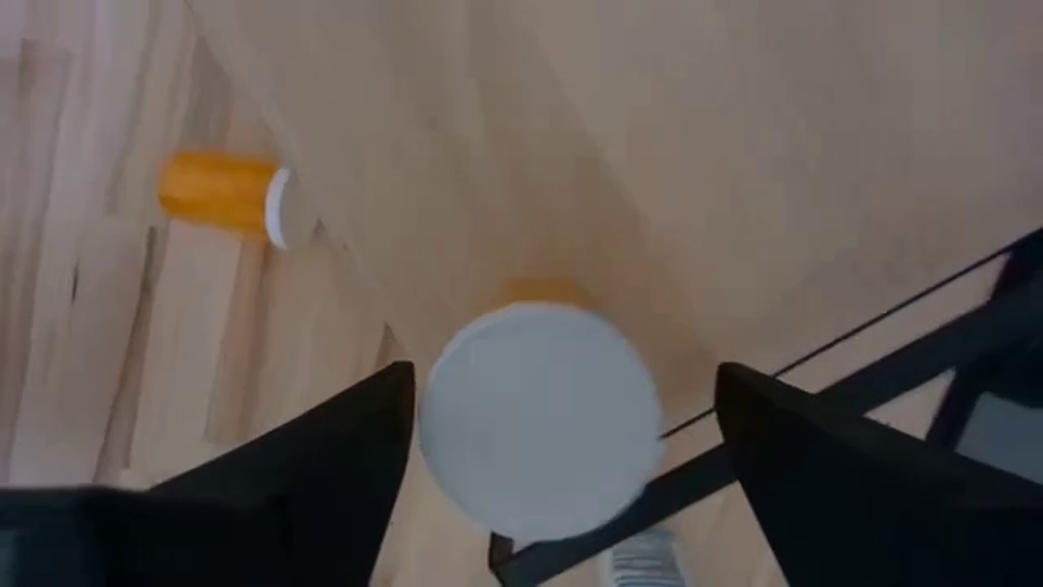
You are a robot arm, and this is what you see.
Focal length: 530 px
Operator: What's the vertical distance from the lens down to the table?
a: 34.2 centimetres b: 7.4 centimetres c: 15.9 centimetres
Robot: c
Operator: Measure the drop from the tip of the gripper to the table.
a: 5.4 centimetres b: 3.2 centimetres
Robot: a
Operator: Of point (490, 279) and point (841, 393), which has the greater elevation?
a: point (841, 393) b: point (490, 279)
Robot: a
